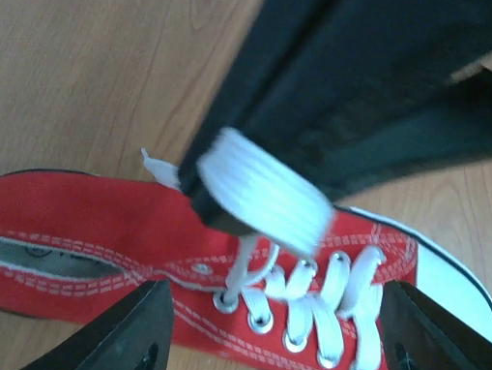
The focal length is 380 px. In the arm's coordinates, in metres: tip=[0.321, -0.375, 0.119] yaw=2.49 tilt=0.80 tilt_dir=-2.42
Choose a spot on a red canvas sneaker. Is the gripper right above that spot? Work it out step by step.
Red canvas sneaker: pixel (64, 243)
Going straight down, the gripper lands at: (250, 304)
Offset right in the image ≈ -0.073 m
Offset up in the image ≈ 0.023 m
Image right, in the arm's axes = (cos(yaw), sin(yaw)) = (cos(2.49), sin(2.49)) = (-0.795, 0.606)
Image up, in the arm's axes = (-sin(yaw), cos(yaw)) = (-0.606, -0.795)
Move = offset right · image right + offset up · image up = -0.073 · (-0.795, 0.606) + 0.023 · (-0.606, -0.795) = (0.044, -0.063) m
New position = tip + move = (0.321, -0.375) + (0.044, -0.063) = (0.365, -0.438) m
Length of the move = √(0.044² + (-0.063)²) = 0.077 m
Lined up (within 0.02 m)? 0.077 ≥ 0.02, so no
